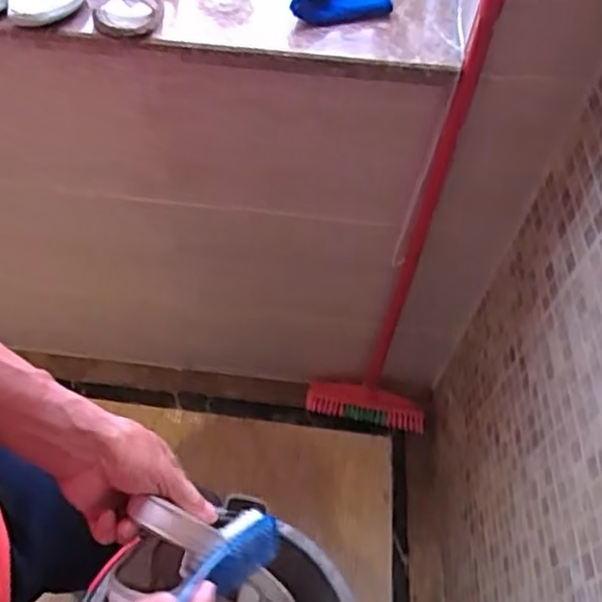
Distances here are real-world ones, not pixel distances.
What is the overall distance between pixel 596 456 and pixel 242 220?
580mm

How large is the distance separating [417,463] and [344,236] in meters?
0.564

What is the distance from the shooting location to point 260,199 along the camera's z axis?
3.207 feet

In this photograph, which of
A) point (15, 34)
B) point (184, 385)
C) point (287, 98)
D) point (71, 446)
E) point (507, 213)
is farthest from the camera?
point (184, 385)

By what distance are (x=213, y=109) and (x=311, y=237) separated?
290mm

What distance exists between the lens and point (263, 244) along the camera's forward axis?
108.4 cm

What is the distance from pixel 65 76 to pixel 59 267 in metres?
0.506

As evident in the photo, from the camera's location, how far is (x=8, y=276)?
122.4cm

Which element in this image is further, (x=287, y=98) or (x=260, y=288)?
(x=260, y=288)

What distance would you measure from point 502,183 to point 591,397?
33.1 centimetres

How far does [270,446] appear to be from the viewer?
1.390 metres

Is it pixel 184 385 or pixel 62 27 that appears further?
pixel 184 385

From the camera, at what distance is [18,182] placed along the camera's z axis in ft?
3.315

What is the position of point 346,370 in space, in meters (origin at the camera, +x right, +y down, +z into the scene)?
(0.087, 0.132, 1.332)

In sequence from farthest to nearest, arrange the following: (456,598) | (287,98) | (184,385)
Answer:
(184,385), (456,598), (287,98)

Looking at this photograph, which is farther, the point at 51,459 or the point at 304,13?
the point at 304,13

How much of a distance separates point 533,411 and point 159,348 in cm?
78.3

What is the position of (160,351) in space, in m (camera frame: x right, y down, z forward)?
(-0.299, 0.104, 1.404)

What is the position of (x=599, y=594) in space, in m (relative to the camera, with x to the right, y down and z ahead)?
(0.290, 0.283, 0.708)

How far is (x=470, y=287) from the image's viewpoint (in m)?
1.115

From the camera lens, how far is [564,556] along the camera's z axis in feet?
2.530

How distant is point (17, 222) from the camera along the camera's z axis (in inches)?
43.72

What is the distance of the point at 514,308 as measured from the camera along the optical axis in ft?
3.219
